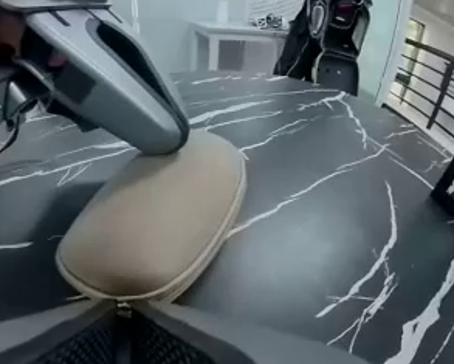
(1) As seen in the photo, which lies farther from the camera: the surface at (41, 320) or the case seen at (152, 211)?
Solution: The case seen at (152, 211) is the farther one.
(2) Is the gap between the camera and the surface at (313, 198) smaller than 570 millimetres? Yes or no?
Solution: yes
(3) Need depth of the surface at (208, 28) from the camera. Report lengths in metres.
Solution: I'd estimate 1.450 metres.
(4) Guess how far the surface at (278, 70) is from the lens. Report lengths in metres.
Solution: Its depth is about 1.598 metres.
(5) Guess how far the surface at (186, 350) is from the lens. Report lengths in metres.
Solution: Around 0.066 metres.
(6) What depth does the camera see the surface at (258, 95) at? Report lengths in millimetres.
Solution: The depth is 447 millimetres.
